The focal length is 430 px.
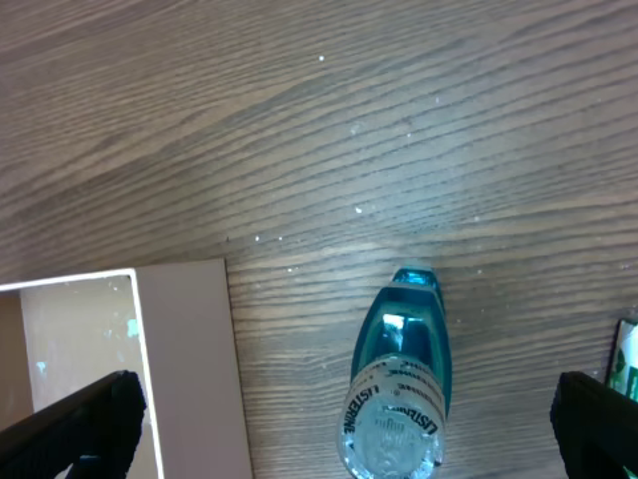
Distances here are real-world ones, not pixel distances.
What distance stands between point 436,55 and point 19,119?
33.9cm

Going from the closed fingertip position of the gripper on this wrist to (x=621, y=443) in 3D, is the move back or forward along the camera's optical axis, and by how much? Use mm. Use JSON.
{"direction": "back", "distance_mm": 26}

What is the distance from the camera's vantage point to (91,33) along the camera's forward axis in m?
0.35

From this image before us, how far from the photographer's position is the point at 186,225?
0.33m

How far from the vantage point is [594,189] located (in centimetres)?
26.1

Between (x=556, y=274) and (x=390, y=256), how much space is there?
0.11 m

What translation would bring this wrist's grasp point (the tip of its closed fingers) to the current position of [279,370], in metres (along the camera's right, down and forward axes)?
(-0.033, 0.060, 0.218)

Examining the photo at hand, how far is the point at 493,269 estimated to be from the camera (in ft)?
0.91

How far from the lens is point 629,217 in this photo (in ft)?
0.84

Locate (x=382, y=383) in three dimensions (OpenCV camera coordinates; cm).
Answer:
(1.8, 4.2, 12.4)

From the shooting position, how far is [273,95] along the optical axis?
314 mm

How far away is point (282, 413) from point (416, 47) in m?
0.27

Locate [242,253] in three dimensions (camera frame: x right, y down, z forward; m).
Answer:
(-0.055, 0.010, 0.320)

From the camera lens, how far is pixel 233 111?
321 mm

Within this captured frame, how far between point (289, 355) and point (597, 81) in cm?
27.3

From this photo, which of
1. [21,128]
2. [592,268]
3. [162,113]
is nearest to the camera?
[592,268]

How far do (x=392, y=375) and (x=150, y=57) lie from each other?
12.46 inches

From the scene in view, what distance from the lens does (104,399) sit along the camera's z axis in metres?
0.08

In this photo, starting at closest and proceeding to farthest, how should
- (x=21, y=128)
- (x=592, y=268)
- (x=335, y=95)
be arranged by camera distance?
(x=592, y=268) < (x=335, y=95) < (x=21, y=128)

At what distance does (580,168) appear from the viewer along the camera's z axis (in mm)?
263

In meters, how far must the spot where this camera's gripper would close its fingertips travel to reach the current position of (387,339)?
0.06

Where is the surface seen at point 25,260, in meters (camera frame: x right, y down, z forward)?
(-0.241, 0.017, 0.366)

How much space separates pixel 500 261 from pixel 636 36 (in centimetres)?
16.2

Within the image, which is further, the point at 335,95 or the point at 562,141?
the point at 335,95

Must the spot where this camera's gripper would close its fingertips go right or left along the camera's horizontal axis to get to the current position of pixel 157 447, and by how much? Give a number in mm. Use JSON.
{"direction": "left", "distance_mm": 85}

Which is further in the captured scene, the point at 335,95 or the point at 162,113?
the point at 162,113

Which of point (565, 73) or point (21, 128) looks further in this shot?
point (21, 128)
